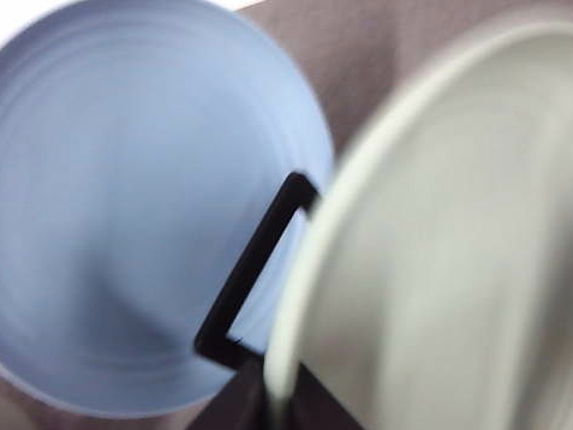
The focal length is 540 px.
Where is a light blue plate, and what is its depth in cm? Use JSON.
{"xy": [115, 154], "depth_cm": 26.4}
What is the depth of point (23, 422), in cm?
38.2
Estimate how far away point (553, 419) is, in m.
0.189
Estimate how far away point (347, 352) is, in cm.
13.9
